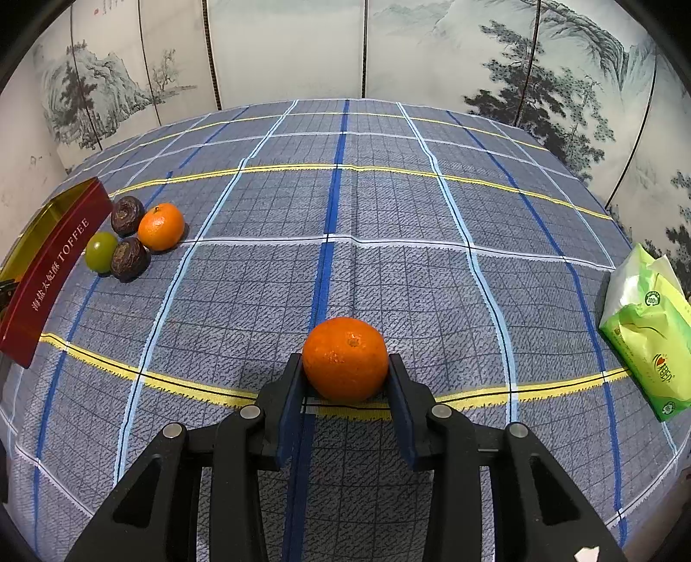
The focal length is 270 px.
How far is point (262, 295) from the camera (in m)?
0.153
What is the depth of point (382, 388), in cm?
11.9
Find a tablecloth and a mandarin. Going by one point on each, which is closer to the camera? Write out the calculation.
Tablecloth: pixel (346, 208), depth ~ 20.2 cm
Mandarin: pixel (344, 358), depth ~ 10.1 cm
Compare the depths: 10.1 < 20.2
Closer: mandarin
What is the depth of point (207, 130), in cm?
35.8
